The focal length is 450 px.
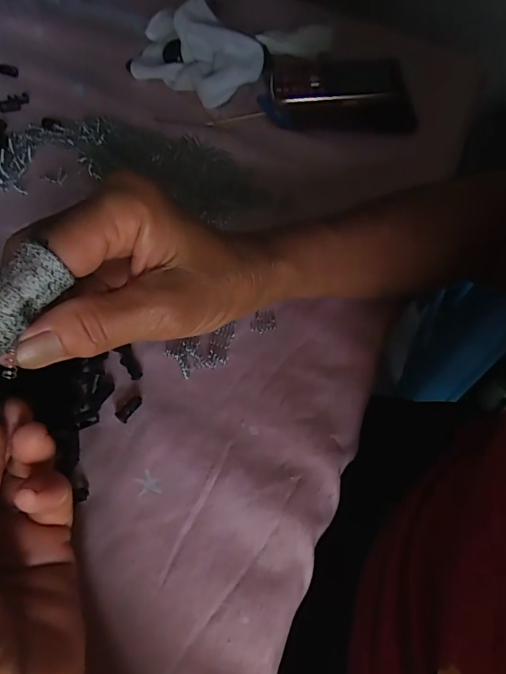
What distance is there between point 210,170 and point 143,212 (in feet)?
0.706

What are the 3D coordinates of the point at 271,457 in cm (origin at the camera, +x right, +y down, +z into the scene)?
(1.1, 6.7, 25.1)

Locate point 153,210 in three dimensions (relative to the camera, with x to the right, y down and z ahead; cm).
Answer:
(-4.1, -5.2, 18.3)

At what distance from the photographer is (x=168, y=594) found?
21.8cm

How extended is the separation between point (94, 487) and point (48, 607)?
69 millimetres

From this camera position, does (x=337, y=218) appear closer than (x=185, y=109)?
Yes

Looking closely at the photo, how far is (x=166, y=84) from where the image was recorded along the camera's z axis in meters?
0.442

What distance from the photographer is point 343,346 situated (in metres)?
0.294

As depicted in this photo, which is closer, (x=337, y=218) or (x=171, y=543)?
(x=171, y=543)

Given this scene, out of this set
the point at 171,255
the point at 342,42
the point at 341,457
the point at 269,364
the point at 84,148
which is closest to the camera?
the point at 171,255

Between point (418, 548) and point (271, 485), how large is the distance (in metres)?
0.098

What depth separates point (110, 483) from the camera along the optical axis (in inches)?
9.59

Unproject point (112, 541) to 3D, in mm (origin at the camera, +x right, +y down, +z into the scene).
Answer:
(-71, 103, 229)

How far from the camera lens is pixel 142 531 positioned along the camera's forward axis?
23.1 centimetres

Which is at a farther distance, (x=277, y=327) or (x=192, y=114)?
(x=192, y=114)

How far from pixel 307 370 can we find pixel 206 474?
89mm

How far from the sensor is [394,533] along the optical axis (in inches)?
11.04

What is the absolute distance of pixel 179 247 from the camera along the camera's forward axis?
0.626ft

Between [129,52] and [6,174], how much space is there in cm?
21.0

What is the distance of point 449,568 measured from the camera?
0.233 metres

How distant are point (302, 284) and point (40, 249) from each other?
0.132 m

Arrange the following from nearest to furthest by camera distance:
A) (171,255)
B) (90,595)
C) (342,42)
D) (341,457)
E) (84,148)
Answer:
1. (171,255)
2. (90,595)
3. (341,457)
4. (84,148)
5. (342,42)

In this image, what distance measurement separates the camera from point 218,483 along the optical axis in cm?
24.2
